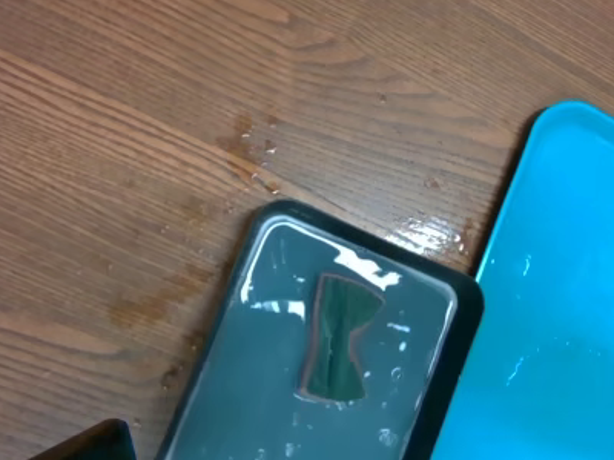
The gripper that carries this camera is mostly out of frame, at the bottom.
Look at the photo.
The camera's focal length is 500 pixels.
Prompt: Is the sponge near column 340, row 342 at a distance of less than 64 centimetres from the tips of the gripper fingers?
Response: yes

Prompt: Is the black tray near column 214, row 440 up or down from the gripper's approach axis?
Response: down

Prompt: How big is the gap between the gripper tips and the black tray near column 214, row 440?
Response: 0.308 metres

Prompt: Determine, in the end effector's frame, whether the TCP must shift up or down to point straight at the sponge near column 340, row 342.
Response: down

